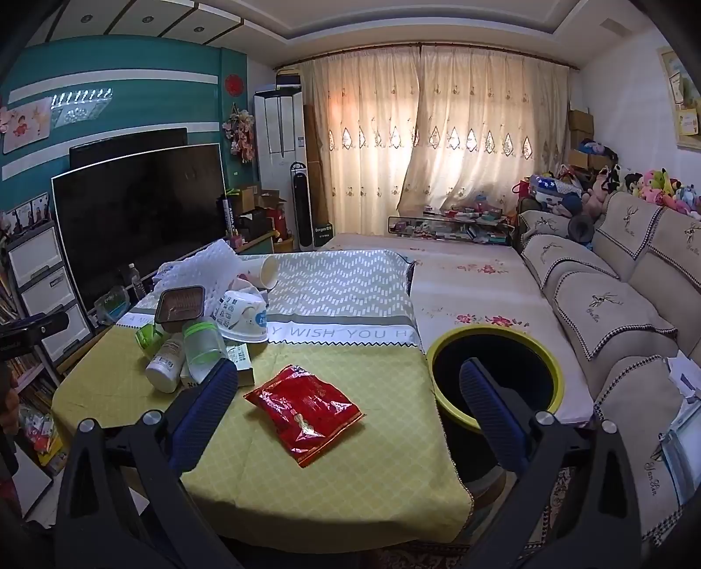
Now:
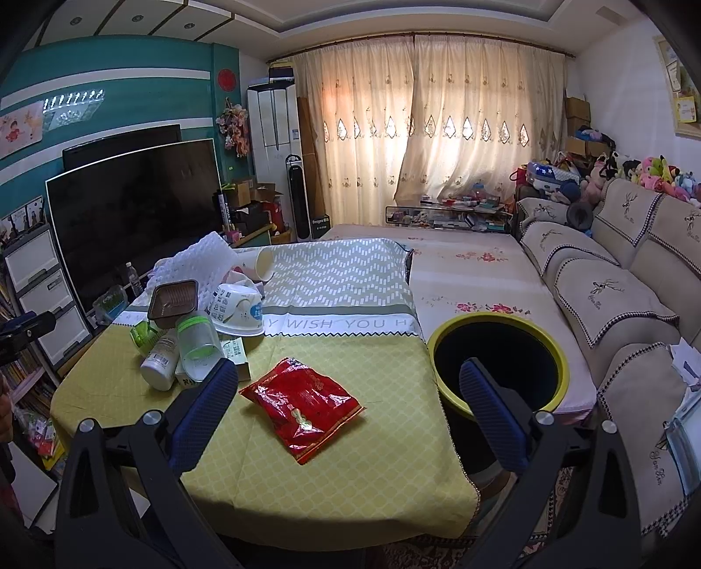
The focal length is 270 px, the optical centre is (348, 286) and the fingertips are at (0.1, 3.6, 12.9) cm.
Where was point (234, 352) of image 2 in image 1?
[238, 357]
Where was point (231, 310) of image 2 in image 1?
[236, 317]
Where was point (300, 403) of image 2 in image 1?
[303, 408]
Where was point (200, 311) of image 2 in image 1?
[206, 317]
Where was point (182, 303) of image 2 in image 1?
[189, 309]
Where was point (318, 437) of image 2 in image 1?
[319, 441]
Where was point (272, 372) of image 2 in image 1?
[276, 378]
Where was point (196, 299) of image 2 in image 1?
[203, 304]
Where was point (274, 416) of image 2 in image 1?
[277, 420]
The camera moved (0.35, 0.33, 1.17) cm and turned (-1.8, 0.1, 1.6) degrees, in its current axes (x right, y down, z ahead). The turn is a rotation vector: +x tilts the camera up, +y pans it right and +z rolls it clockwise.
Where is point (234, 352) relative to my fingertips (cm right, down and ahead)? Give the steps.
Same point in image 1: (238, 357)
Lens distortion: small
Corrected for the turn = (238, 357) rotated by (1.8, -0.1, -1.6) degrees = (240, 351)
Disparity in x = 240 − 234 = 6 px, too small to triangulate
Estimated depth ≈ 29.4 cm
Right of the camera ≈ -13.6 cm
Down from the camera ≈ 7.8 cm
Offset = (right, down, depth) − fingertips = (-13.6, 7.8, 29.4) − (0.1, 3.6, 12.9) = (-13.7, 4.2, 16.5) cm
Would closing now pinch that exact spot? no
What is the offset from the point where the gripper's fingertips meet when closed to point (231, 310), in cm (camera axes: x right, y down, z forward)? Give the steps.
Same point in image 1: (236, 317)
Lens distortion: small
Corrected for the turn = (236, 317) rotated by (1.8, -0.1, -1.6) degrees = (237, 312)
Disparity in x = 237 − 231 = 6 px, too small to triangulate
Estimated depth ≈ 31.6 cm
Right of the camera ≈ -14.7 cm
Down from the camera ≈ 3.0 cm
Offset = (right, down, depth) − fingertips = (-14.7, 3.0, 31.6) − (0.1, 3.6, 12.9) = (-14.8, -0.6, 18.7) cm
Would closing now pinch that exact spot? no
